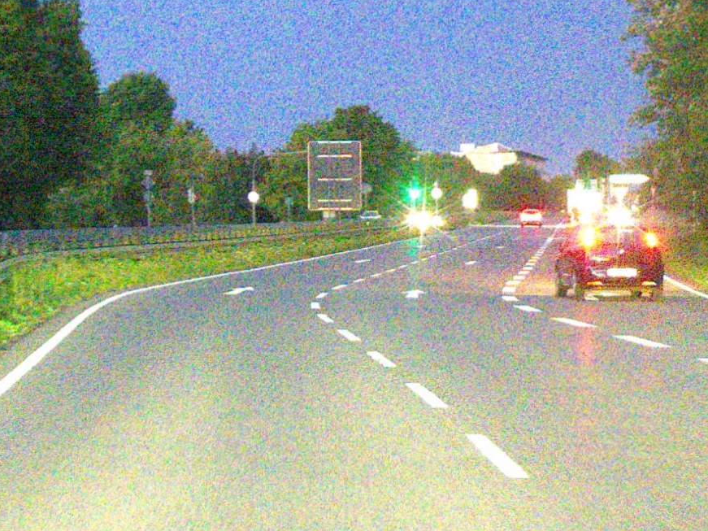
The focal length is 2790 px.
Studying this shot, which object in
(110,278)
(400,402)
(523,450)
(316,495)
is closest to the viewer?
(316,495)

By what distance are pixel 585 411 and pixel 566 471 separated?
5587 mm

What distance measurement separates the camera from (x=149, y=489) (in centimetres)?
1551

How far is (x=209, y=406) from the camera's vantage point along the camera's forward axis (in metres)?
22.5

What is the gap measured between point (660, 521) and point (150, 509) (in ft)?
8.73

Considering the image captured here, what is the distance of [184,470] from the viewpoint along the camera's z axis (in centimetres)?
1683

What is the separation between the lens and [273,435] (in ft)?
64.6

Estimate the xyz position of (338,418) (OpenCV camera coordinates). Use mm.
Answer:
(-118, 1175, 21627)

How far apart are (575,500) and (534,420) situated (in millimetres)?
6021

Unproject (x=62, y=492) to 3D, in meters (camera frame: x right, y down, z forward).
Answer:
(-1.60, 1.23, 15.20)

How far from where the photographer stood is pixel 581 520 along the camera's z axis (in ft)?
47.8

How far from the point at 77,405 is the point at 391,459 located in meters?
4.84

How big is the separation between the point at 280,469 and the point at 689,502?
2711 mm

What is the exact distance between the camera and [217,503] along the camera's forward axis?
14867 millimetres

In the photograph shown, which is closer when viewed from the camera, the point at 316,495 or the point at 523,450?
the point at 316,495

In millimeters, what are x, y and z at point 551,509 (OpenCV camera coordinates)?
(1063, 1305, 15091)

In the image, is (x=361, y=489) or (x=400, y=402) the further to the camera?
(x=400, y=402)

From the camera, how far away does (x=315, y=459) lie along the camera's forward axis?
58.6 ft

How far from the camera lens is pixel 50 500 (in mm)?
14802

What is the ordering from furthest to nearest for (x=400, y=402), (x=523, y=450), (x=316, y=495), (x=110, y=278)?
(x=110, y=278), (x=400, y=402), (x=523, y=450), (x=316, y=495)

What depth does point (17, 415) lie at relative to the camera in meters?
21.0

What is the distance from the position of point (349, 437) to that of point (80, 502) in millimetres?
5212
